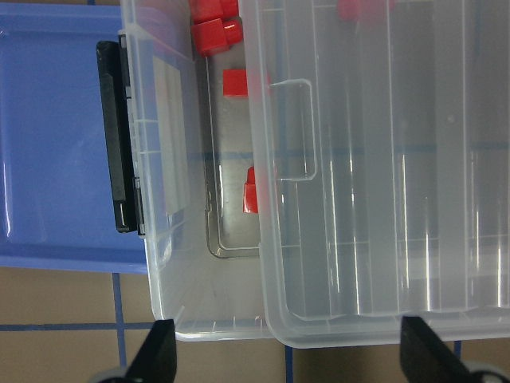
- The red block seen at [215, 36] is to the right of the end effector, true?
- No
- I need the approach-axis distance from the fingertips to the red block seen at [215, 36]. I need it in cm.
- About 29.5 cm
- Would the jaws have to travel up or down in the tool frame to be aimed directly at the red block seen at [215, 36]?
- Up
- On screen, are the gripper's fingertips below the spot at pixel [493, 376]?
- No
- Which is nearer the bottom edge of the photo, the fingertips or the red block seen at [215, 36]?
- The fingertips
